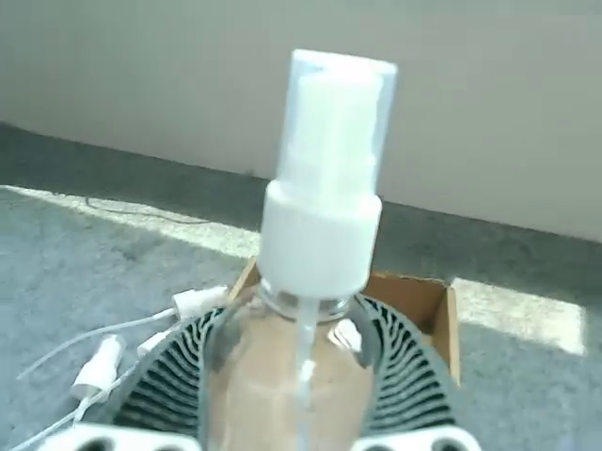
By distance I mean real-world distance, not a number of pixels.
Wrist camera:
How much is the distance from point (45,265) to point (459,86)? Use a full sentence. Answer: The vector from point (45,265) to point (459,86) has a length of 0.407 meters.
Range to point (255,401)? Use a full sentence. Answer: The range from the camera to point (255,401) is 0.093 meters.
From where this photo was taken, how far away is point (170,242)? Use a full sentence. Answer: Point (170,242) appears at a camera distance of 0.409 meters.
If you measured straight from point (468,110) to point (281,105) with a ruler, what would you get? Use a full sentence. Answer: The Euclidean distance from point (468,110) to point (281,105) measures 0.192 meters.
